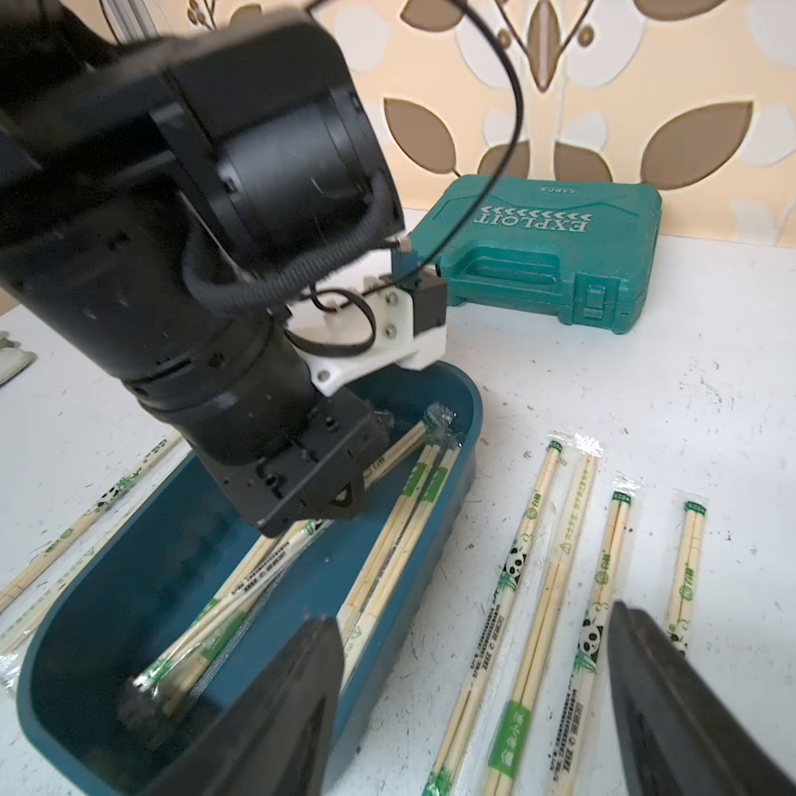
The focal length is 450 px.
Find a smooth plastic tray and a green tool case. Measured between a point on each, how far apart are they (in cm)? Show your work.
Smooth plastic tray: pixel (134, 598), depth ≈ 25.8 cm
Green tool case: pixel (555, 247), depth ≈ 42.4 cm
Offset across the image ≈ 36.7 cm
Depth offset = 42.4 − 25.8 = 16.6 cm
Total distance = √(offset across the image² + depth offset²) = √(36.7² + 16.6²) = 40.3 cm
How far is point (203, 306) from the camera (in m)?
0.147
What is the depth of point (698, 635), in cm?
24.2
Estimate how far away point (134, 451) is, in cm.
37.9
